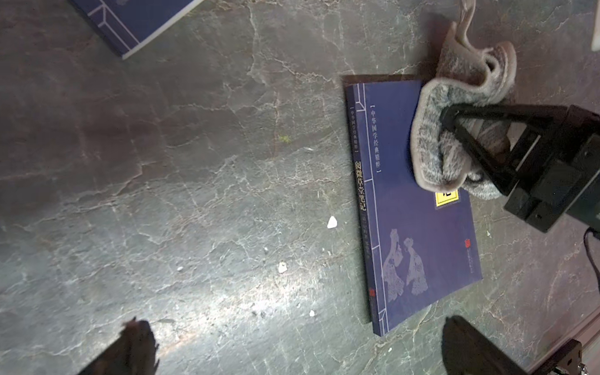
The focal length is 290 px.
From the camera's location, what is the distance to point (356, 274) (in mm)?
240

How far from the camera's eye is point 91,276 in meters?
0.151

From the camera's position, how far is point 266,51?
0.185m

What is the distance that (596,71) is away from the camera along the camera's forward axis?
1.506ft

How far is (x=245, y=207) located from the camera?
188 mm

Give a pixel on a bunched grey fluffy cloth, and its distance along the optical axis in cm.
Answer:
[431,147], 25.1 cm

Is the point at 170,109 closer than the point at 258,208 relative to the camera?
Yes

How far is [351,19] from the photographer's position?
216 millimetres

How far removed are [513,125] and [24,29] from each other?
0.309 meters

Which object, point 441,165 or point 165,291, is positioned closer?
point 165,291

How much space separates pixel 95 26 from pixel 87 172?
6.6 cm

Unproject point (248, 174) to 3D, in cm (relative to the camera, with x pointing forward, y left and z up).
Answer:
(18.7, 3.3, 0.8)

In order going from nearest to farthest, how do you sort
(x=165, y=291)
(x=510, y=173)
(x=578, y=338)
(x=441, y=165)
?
(x=165, y=291)
(x=510, y=173)
(x=441, y=165)
(x=578, y=338)

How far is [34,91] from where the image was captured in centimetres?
13.2

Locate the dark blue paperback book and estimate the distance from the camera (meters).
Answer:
[417, 233], 0.257 meters

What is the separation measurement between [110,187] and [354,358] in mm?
214

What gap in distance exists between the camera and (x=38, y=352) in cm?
14.4

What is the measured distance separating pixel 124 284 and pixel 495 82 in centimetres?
27.3

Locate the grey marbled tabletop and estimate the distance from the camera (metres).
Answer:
(155, 180), 0.161 metres

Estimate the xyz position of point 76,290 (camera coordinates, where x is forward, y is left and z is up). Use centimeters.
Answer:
(14.8, 11.1, -4.7)
